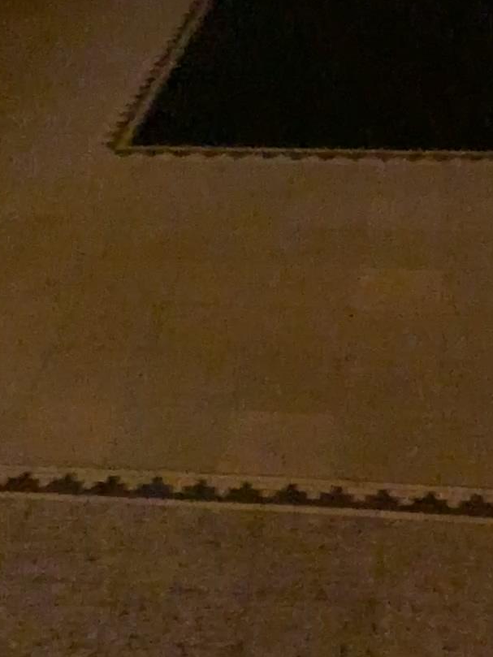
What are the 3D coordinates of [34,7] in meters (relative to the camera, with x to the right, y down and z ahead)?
(-0.80, -1.21, 4.84)

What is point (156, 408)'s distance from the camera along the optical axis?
249cm

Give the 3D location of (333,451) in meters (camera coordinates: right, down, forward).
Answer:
(0.15, 0.22, 2.34)

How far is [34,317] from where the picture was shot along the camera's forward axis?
281cm

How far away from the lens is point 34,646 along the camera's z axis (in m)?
1.94

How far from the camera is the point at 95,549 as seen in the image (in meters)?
2.14

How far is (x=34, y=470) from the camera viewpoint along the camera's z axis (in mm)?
2336

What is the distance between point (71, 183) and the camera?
3421mm

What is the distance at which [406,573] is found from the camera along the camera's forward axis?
2058 millimetres

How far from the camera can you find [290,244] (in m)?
3.07

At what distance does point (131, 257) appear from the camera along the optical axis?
3041 mm

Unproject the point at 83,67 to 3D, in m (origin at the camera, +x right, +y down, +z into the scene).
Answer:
(-0.53, -0.85, 4.22)
